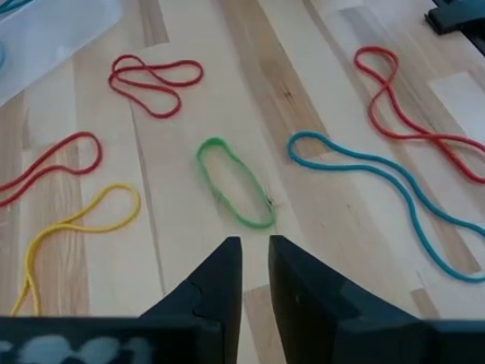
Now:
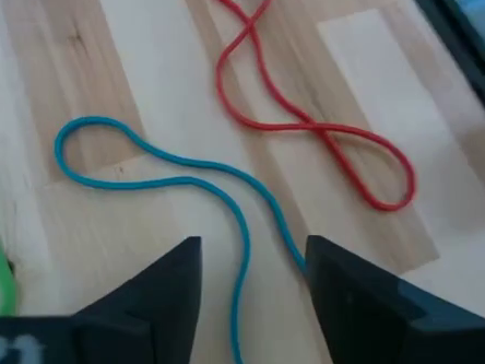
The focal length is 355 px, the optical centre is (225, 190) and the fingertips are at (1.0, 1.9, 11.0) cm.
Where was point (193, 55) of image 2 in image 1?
[354, 101]
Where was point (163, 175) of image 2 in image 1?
[347, 163]
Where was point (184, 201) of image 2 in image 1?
[361, 178]
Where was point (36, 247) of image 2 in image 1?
[281, 194]
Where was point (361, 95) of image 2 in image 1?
[459, 120]
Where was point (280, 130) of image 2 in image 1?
[410, 138]
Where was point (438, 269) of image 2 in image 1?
out of view
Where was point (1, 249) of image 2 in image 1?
[264, 195]
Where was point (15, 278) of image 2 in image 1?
[273, 207]
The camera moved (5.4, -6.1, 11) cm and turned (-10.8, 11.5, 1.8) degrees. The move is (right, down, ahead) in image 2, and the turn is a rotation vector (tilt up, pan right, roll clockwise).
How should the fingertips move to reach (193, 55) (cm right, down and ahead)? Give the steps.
Match in image 1: (354, 101)
Lens distortion: small
Corrected for the turn = (354, 101) rotated by (10.8, -11.5, -1.8) degrees = (280, 29)
Disparity in x = 280 - 193 = 87 px
Pixels from centre = 280 - 225 = 55 px
Depth = (focal length * move right - pixels from centre * move ahead) / disparity = (355 * 5.4 - 55 * 11) / 87 = (1917 - 605) / 87 = 1312 / 87 = 15.1 cm
Right of the camera = (x - centre x) * depth / focal length = (193 - 225) * 15.1 / 355 = -1.4 cm
Down from the camera = (y - centre y) * depth / focal length = (55 - 190) * 15.1 / 355 = -5.7 cm
From the fingertips = (right, down, depth) - fingertips = (-1.4, -5.7, 15.1) - (1.0, 1.9, 11.0) = (-2.4, -7.6, 4.1) cm
Between the fingers? no
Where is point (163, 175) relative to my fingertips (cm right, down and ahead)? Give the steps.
Match in image 1: (347, 163)
Lens distortion: small
Corrected for the turn = (347, 163) rotated by (10.8, -11.5, -1.8) degrees = (272, 94)
Disparity in x = 272 - 163 = 109 px
Pixels from centre = 272 - 225 = 47 px
Depth = (focal length * move right - pixels from centre * move ahead) / disparity = (355 * 5.4 - 47 * 11) / 109 = (1917 - 517) / 109 = 1400 / 109 = 12.8 cm
Right of the camera = (x - centre x) * depth / focal length = (163 - 225) * 12.8 / 355 = -2.2 cm
Down from the camera = (y - centre y) * depth / focal length = (175 - 190) * 12.8 / 355 = -0.5 cm
From the fingertips = (right, down, depth) - fingertips = (-2.2, -0.5, 12.8) - (1.0, 1.9, 11.0) = (-3.2, -2.4, 1.8) cm
Between the fingers? no
